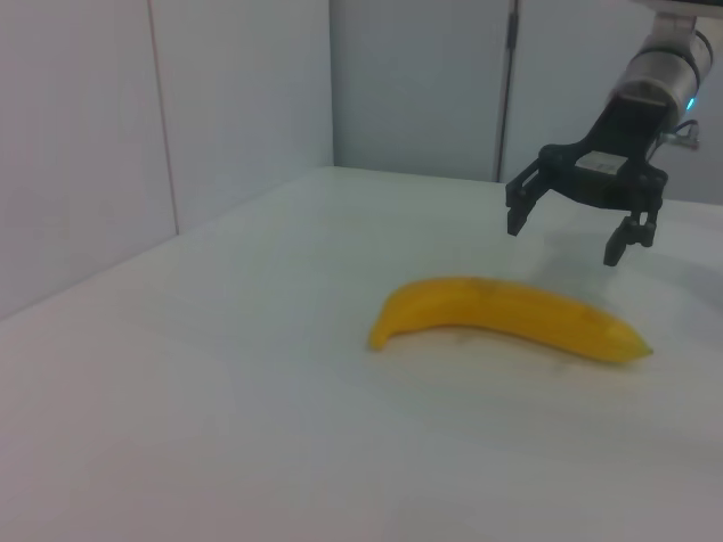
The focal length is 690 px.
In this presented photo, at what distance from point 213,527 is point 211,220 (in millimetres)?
489

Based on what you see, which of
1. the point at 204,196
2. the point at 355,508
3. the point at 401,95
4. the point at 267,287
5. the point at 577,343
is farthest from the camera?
the point at 401,95

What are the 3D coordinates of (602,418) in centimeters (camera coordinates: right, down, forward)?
(14.5, 8.9, 42.3)

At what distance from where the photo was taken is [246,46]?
0.786 meters

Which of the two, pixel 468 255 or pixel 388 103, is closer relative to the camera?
pixel 468 255

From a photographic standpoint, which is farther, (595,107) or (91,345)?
(595,107)

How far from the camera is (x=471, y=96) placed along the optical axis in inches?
35.44

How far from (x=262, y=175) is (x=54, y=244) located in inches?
12.45

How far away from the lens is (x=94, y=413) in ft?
1.438

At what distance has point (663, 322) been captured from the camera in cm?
53.9

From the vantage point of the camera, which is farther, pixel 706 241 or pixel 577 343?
pixel 706 241

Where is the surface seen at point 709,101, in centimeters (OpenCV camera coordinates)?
(40.6, -19.8, 82.5)

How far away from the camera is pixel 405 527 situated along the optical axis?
1.119ft

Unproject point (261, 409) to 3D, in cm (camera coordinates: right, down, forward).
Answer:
(-6.3, 8.7, 43.7)

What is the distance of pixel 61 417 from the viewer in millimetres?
435

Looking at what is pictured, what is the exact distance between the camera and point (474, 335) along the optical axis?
522mm

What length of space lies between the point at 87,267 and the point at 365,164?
0.477 metres

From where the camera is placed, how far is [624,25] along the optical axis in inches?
31.62

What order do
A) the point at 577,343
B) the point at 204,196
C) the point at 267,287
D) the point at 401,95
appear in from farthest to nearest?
1. the point at 401,95
2. the point at 204,196
3. the point at 267,287
4. the point at 577,343

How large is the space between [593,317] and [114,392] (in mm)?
329

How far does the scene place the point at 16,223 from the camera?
55.7 centimetres

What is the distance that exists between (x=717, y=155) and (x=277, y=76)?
536mm

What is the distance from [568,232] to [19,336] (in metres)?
0.522
